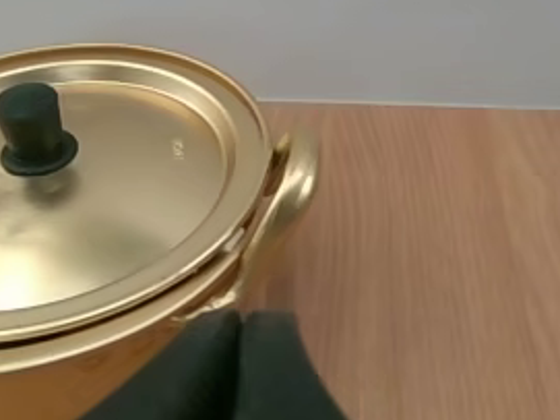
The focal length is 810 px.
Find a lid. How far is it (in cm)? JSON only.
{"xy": [32, 193], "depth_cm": 27.0}
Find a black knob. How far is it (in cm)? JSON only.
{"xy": [40, 147], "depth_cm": 27.5}
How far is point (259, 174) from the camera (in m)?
0.274
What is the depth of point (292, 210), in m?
0.263
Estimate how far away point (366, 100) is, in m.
0.496
